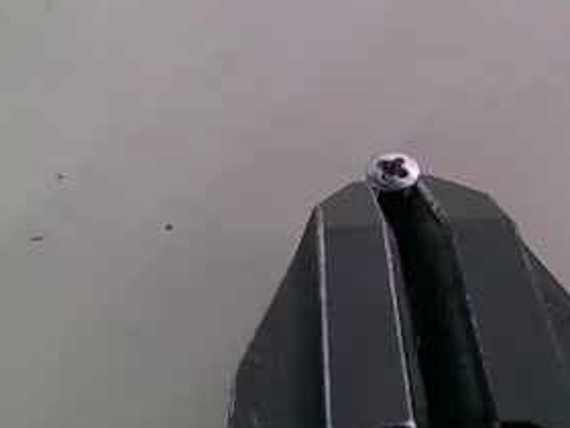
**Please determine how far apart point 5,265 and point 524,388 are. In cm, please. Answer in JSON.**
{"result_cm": 9.3}

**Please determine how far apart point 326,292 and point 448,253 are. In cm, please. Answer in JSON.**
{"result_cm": 1.2}

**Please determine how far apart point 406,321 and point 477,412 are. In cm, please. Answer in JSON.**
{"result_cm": 1.0}

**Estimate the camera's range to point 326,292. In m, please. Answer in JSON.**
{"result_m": 0.069}

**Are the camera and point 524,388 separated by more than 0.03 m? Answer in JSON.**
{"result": true}

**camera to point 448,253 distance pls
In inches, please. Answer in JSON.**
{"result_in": 2.9}

